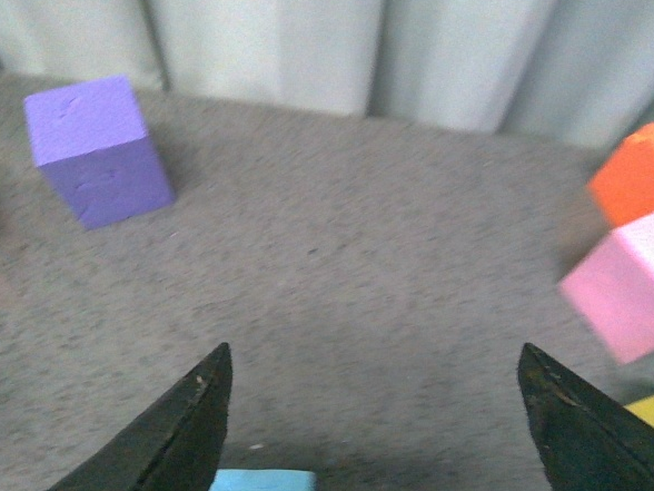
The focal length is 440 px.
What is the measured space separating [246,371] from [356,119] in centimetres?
22.5

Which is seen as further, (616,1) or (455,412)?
(616,1)

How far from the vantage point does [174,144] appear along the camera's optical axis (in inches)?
14.12

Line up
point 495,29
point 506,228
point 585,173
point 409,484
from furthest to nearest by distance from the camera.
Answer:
point 585,173 > point 506,228 > point 495,29 > point 409,484

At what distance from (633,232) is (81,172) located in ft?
1.02

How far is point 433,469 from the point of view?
223mm

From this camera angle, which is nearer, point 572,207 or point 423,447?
point 423,447

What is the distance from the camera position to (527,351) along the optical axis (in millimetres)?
96

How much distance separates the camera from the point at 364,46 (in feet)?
1.03

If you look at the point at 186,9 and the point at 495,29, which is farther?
the point at 186,9

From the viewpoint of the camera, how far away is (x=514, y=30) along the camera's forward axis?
0.929 ft

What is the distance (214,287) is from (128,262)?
6.1 centimetres

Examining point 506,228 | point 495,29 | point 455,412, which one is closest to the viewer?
point 455,412

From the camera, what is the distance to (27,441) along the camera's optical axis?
22.6 cm

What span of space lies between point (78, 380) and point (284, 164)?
20.3cm

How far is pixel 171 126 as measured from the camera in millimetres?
372

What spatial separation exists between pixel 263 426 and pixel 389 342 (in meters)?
0.09

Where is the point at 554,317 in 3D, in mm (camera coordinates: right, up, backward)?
(143, -45, -274)

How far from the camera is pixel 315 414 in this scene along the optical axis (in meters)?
0.24

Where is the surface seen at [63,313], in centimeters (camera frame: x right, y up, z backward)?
(-16.0, -4.1, -26.8)

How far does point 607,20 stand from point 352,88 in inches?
7.17

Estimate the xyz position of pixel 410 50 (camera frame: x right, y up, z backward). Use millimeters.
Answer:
(60, 140, -319)

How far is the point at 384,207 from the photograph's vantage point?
1.073 feet
